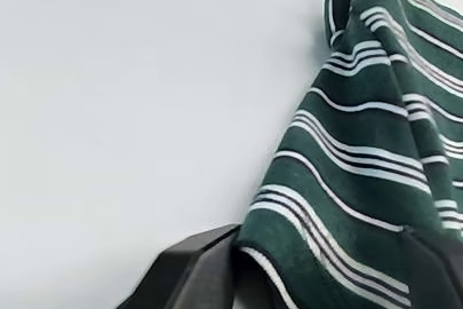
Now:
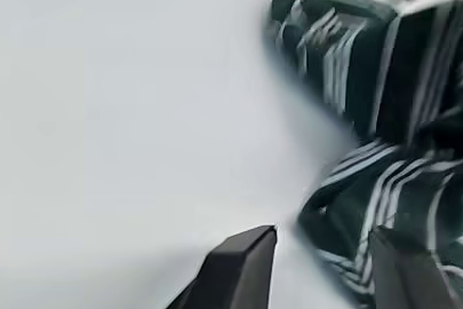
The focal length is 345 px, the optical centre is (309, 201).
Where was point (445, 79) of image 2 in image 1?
moved
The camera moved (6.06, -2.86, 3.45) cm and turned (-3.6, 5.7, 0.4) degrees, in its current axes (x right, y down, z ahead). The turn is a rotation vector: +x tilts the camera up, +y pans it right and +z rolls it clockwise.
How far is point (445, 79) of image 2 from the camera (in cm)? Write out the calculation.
In image 1: it moved, so can't triangulate
Depth by eye ≈ 14.2 cm
